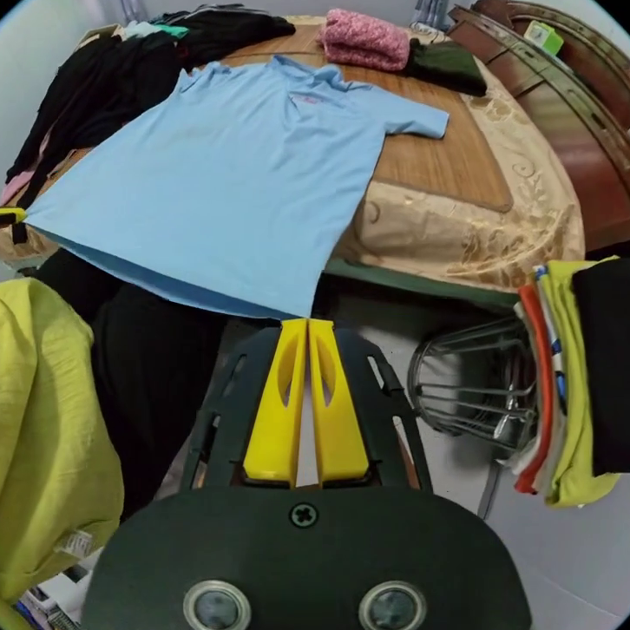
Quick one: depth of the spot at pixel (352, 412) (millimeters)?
Roughly 73 millimeters.
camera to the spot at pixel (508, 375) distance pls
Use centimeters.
Roughly 39.0 centimeters.
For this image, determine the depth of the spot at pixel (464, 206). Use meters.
Roughly 0.376 meters.
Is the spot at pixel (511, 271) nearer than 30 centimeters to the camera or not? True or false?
False.
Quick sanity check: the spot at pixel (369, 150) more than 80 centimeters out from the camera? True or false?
False.
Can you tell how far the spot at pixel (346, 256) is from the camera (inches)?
Roughly 18.7 inches.
